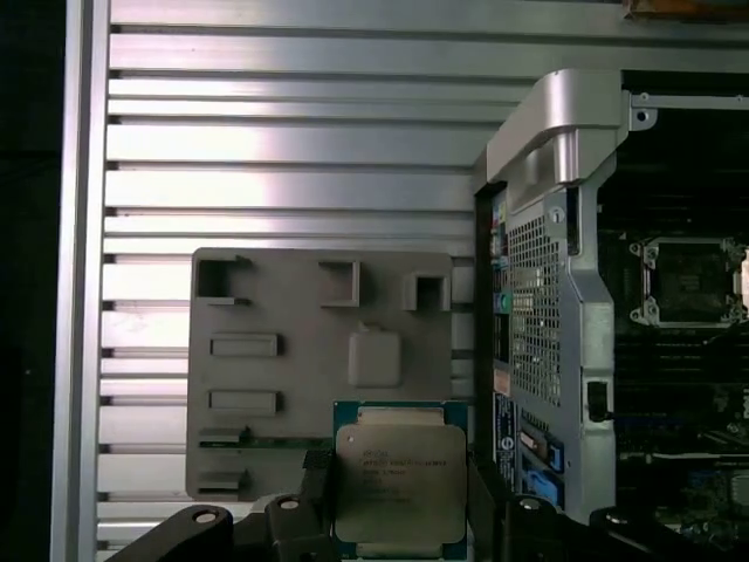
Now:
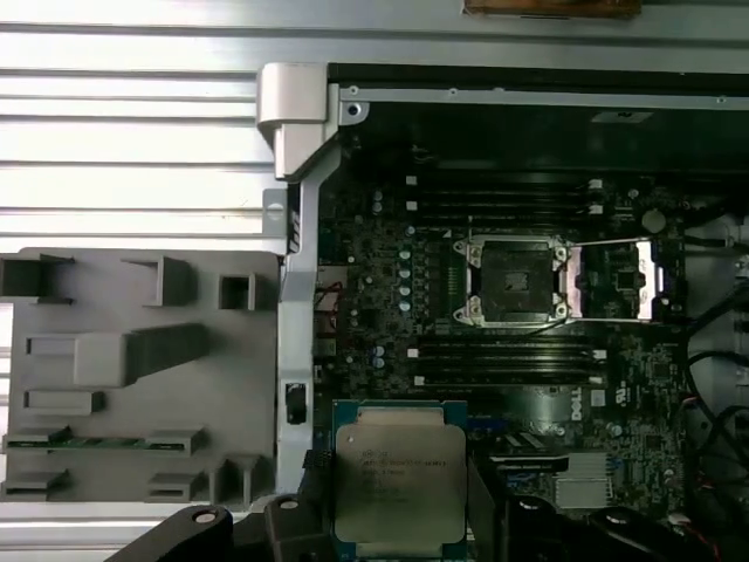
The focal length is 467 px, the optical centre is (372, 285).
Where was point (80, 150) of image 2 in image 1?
[252, 151]
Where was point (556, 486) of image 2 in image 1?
[733, 483]
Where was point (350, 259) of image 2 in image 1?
hidden
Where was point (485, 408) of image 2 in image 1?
[660, 406]
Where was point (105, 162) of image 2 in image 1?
[277, 163]
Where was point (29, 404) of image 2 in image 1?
[212, 404]
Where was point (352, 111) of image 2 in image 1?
[641, 117]
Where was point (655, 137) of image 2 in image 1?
out of view
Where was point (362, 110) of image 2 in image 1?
[650, 116]
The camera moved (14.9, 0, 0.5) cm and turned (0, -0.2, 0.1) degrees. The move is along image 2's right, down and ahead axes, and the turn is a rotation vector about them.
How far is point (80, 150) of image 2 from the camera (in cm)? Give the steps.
In image 1: (252, 151)
Lens distortion: small
Without the rotation = (252, 151) rotated by (0, 0.2, -0.1) degrees = (254, 151)
Shift in x = 254 - 80 = 174 px
Pixels from centre = 254 - 372 = -118 px
Depth = (focal length * move right - pixels from centre * move ahead) / shift = (467 * 14.9 - (-118) * 0.5) / 174 = (6958.3 - (-59)) / 174 = 7017.3 / 174 = 40.3 cm
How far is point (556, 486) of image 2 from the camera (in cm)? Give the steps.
In image 1: (733, 483)
Lens distortion: small
Without the rotation = (733, 483) rotated by (0, 0.2, -0.1) degrees = (736, 483)
Shift in x = 736 - 556 = 180 px
Pixels from centre = 736 - 372 = 364 px
Depth = (focal length * move right - pixels from centre * move ahead) / shift = (467 * 14.9 - 364 * 0.5) / 180 = (6958.3 - 182) / 180 = 6776.3 / 180 = 37.6 cm
